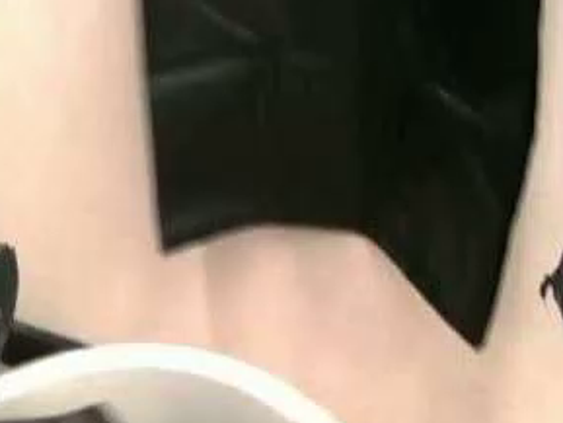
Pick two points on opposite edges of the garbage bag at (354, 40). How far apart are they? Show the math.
Real size ≈ 24.6 cm
Endpoints: (143, 13), (535, 63)
Apparent size = √((535 - 143)² + (63 - 13)²) = 395 px
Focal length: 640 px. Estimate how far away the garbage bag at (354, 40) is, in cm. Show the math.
Distance = focal length · real size / apparent size = 640 · 24.6 / 395 = 39.9 cm
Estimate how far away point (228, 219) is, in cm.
51.2
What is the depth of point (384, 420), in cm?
57.4
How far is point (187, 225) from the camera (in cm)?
50.5
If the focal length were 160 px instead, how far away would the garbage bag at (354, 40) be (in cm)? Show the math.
Distance = focal length · real size / apparent size = 160 · 24.6 / 395 = 10.0 cm
